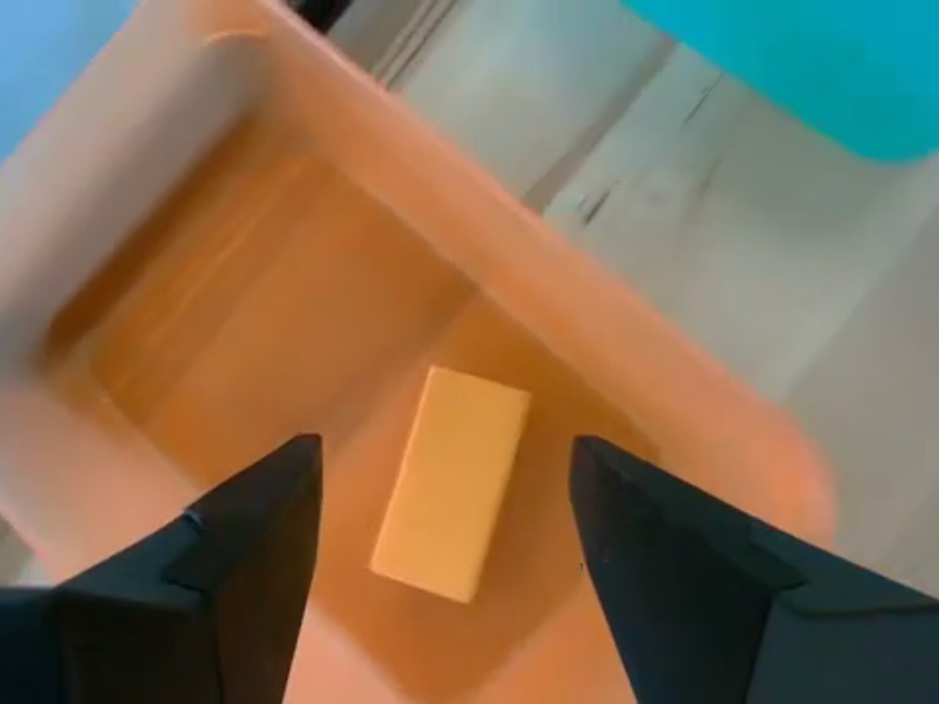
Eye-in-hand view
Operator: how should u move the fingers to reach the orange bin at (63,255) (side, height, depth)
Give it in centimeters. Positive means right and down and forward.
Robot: (-11.0, -2.0, +8.9)
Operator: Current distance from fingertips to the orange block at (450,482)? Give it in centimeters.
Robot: 7.0
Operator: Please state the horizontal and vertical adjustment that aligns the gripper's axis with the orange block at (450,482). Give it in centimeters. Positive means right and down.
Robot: (+0.4, +3.8)
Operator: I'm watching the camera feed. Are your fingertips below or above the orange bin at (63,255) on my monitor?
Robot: below
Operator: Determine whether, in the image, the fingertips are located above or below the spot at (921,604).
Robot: above
